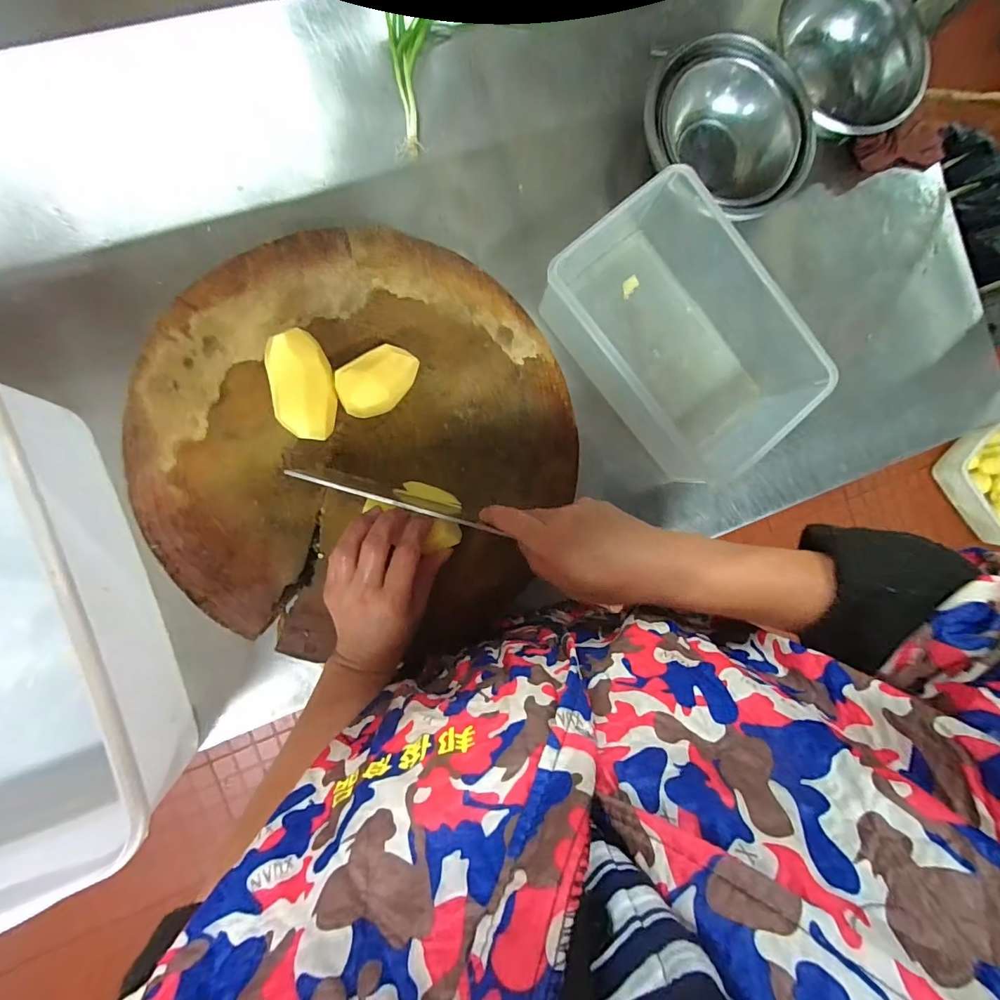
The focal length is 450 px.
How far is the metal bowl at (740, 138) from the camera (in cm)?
54.6
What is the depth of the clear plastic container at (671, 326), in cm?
52.1
